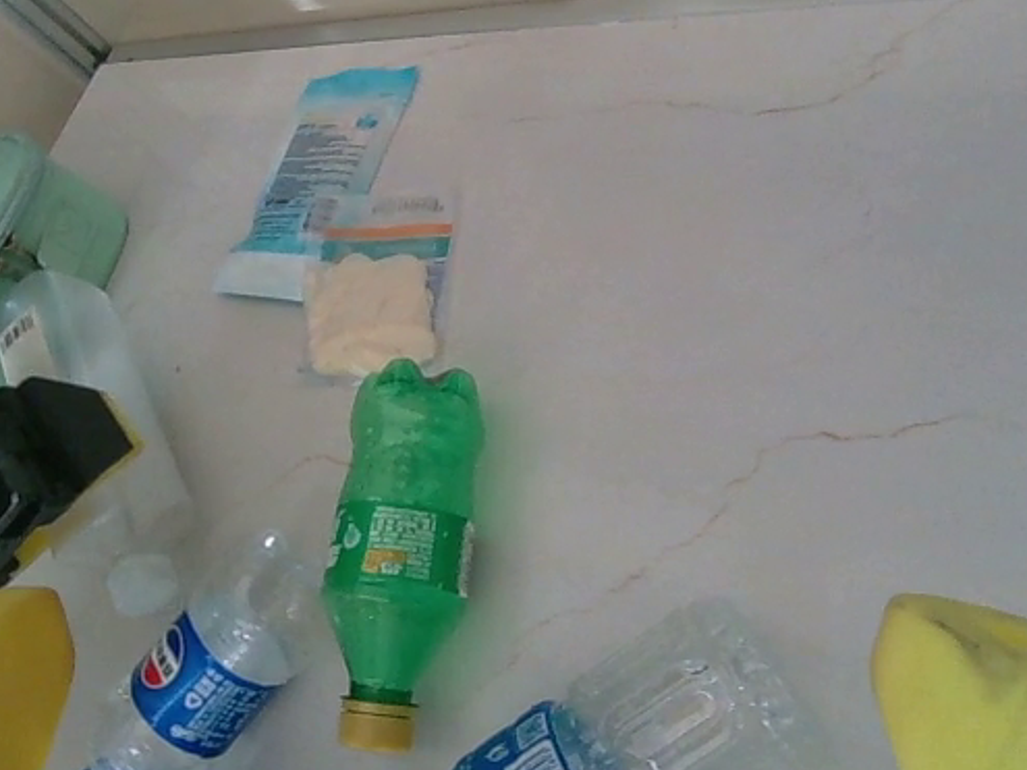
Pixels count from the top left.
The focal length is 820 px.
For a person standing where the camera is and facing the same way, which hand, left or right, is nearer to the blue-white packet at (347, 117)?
left
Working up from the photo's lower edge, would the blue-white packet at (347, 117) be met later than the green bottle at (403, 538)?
yes
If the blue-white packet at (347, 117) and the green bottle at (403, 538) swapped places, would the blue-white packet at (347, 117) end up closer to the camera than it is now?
yes
